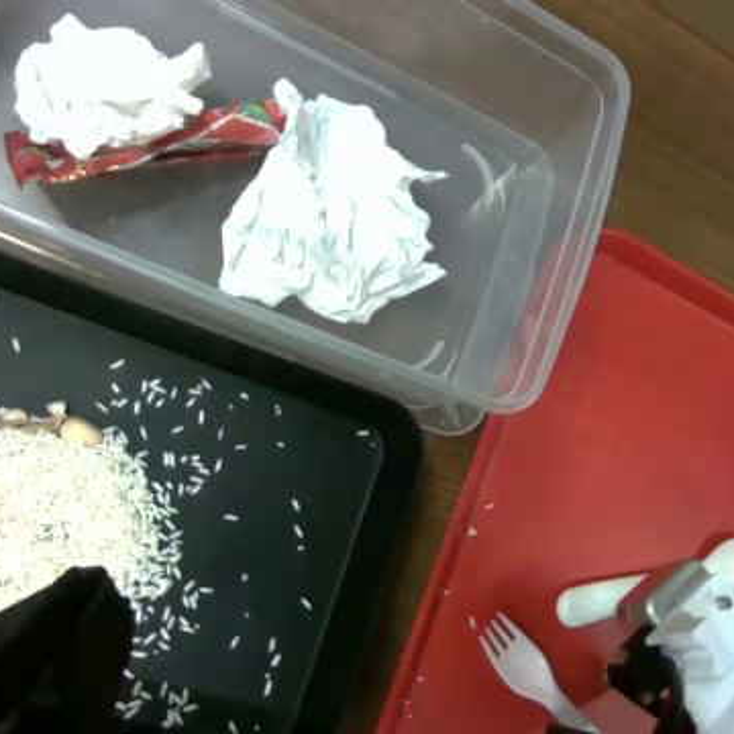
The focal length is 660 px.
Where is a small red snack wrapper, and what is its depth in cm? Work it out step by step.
Position in the image: (229, 133)
Endpoints: (8, 160), (282, 127)
Apparent size = √((282 − 8)² + (160 − 127)²) = 276 px
Real size ≈ 12.3 cm
Depth = focal length × real size / apparent size = 660 × 12.3 / 276 = 29.4 cm
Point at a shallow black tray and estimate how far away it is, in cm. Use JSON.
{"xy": [333, 439], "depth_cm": 34.8}
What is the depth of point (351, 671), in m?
0.32
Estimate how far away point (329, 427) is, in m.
0.35
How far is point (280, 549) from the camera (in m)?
0.33
